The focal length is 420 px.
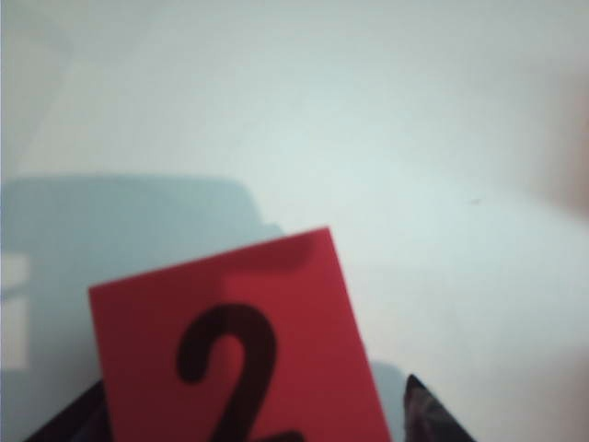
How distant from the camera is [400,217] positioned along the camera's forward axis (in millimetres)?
146

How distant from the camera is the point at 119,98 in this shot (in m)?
0.148

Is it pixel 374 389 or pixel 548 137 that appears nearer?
pixel 374 389

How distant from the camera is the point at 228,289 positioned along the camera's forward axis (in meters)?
0.085

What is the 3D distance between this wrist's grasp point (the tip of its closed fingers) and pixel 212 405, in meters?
0.018

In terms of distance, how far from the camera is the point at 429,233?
0.479ft

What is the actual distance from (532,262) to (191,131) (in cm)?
12.8

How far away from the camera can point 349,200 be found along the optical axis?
14.6cm

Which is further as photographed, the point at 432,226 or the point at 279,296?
the point at 432,226

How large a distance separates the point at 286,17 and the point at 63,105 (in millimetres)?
87

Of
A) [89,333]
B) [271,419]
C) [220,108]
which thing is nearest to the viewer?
[271,419]

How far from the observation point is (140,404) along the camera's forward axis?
79 millimetres

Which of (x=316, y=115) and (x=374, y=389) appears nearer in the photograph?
(x=374, y=389)

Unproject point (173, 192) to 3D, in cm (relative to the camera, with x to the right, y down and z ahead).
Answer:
(-4.4, -1.0, 14.1)

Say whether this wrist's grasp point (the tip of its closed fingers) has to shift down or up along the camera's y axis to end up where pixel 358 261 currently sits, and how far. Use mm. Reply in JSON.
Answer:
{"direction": "up", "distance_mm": 24}

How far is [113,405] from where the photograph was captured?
0.078 metres

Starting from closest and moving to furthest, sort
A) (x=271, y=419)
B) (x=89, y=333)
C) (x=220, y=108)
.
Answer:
(x=271, y=419) < (x=89, y=333) < (x=220, y=108)

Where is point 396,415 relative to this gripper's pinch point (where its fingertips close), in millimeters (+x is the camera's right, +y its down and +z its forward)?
(38, 22, 35)

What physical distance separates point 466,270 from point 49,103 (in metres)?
0.155

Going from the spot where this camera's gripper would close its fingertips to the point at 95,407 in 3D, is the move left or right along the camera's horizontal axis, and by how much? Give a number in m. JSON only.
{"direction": "left", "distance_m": 0.031}

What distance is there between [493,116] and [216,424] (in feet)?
0.470

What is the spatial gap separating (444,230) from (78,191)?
12.4cm

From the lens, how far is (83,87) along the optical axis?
147 millimetres

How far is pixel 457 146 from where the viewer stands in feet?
0.509

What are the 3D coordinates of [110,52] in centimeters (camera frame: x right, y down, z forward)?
(-6.9, -6.1, 15.2)

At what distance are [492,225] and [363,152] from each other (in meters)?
0.053

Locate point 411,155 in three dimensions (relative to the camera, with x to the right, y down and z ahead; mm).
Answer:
(40, -24, 153)
